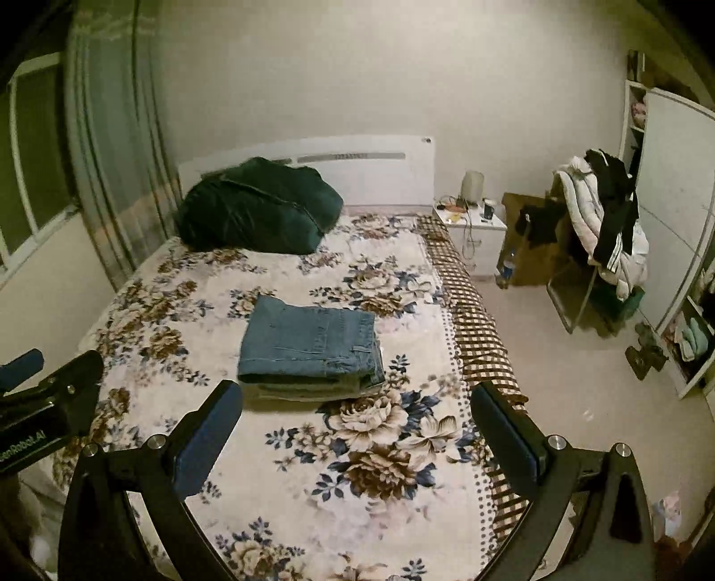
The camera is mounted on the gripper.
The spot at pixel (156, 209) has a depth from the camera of 5.0 ft.
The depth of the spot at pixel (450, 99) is 4.5 ft.
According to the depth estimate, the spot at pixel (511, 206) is 5.7 ft from the camera.
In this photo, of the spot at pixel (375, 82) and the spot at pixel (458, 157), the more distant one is the spot at pixel (458, 157).
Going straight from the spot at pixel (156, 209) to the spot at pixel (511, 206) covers 8.6 ft.
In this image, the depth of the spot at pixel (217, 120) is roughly 4.7 ft.
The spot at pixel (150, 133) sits 4.1 ft from the camera.
